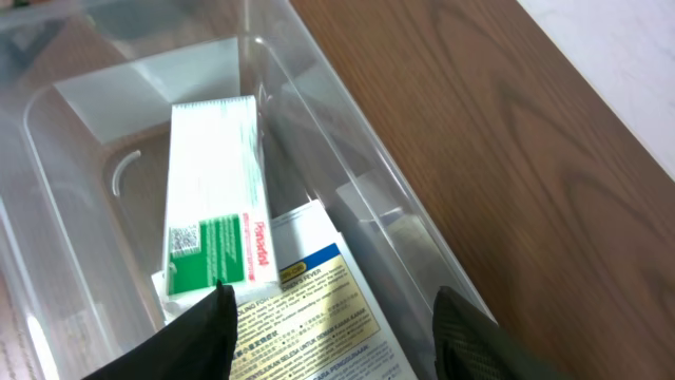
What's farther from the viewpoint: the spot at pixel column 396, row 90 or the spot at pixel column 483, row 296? The spot at pixel column 396, row 90
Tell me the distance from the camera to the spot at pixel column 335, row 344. Approximately 176 mm
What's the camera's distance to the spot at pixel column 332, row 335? Approximately 178 mm
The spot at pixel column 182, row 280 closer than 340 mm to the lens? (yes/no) Yes
